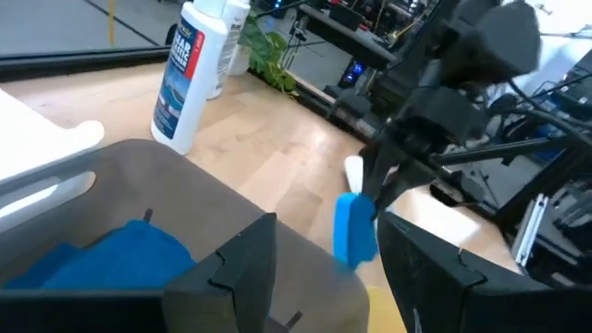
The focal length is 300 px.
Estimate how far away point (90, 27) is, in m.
2.391
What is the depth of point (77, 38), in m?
2.174
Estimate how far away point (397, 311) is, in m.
0.227
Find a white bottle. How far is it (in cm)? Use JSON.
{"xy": [202, 31], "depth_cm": 27.1}
